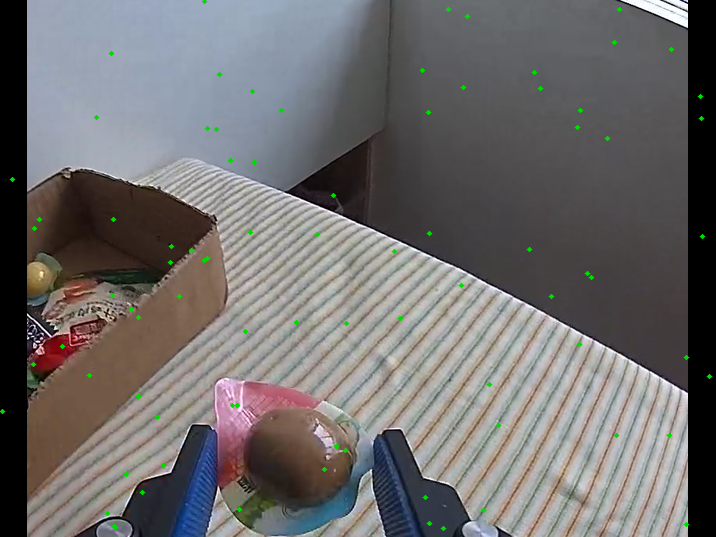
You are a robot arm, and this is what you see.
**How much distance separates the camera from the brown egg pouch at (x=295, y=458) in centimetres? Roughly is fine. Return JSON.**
{"result_cm": 10}

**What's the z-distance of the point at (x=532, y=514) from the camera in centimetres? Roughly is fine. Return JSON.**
{"result_cm": 21}

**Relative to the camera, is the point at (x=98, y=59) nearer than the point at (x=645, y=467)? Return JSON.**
{"result": false}

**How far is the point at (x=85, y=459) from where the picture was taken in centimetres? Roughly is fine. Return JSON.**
{"result_cm": 21}

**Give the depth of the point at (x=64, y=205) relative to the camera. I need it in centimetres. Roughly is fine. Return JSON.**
{"result_cm": 32}

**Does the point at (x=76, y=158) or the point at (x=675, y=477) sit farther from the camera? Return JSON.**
{"result": "point at (x=76, y=158)"}

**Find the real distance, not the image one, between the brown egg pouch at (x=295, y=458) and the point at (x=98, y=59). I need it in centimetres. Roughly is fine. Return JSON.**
{"result_cm": 38}

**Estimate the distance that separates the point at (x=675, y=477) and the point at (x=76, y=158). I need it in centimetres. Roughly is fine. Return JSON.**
{"result_cm": 50}

